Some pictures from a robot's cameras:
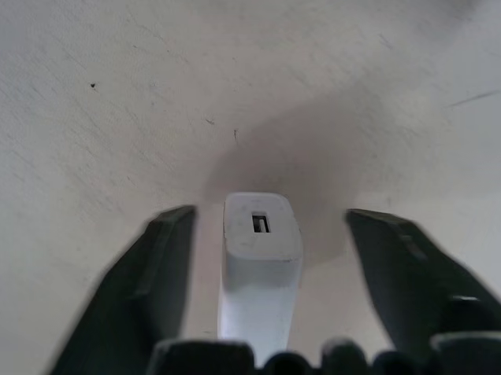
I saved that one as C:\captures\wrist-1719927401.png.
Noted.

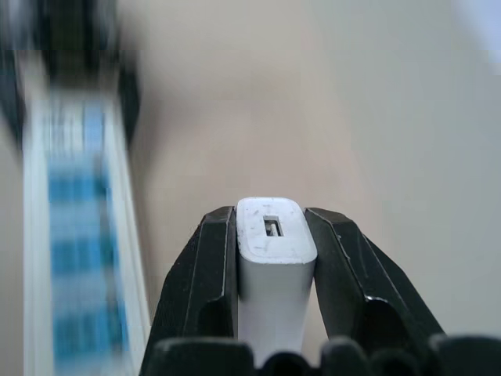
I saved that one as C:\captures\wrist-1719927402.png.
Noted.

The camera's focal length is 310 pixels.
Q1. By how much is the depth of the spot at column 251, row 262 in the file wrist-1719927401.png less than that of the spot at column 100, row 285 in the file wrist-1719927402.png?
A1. 8.8 cm.

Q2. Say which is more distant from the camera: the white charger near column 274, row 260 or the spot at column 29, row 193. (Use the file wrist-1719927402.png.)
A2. The spot at column 29, row 193.

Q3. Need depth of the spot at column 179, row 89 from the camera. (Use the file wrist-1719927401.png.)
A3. 10.1 cm.

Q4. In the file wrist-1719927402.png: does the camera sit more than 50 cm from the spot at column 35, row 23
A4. No.

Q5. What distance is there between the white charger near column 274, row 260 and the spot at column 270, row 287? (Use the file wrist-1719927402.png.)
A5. 0.9 cm.

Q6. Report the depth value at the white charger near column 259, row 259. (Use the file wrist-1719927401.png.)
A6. 8.3 cm.

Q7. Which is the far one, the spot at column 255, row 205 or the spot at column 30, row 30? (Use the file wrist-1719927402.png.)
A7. The spot at column 30, row 30.

